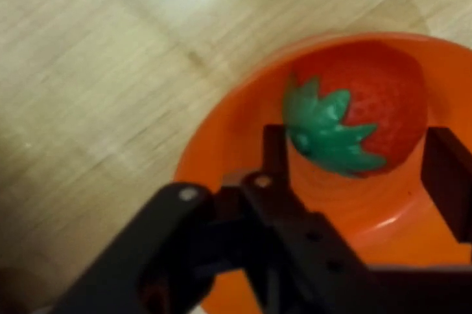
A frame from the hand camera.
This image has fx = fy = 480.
**Judging from the image, how far is the orange bowl at x=378, y=208 from the strawberry at x=354, y=96? Tell me briefly.**
Approximately 3 in.

**What's the z-distance of the strawberry from the camera? Tell me briefly.**
I'd estimate 6 in.

**From this photo, how wide is the strawberry? Tell me briefly.**
Around 2 in across.

**depth of the orange bowl
Tell me briefly.**
Roughly 8 in.

